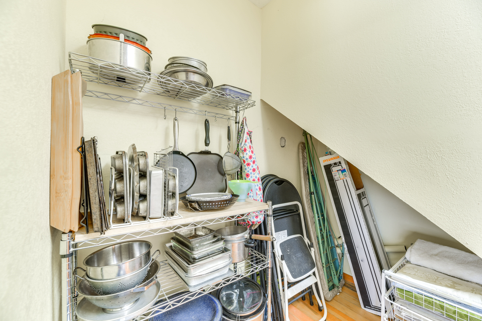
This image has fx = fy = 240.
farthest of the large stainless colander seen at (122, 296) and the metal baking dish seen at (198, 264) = the metal baking dish
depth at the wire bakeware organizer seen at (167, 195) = 1105 mm
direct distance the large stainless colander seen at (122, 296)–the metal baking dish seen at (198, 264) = 350 mm
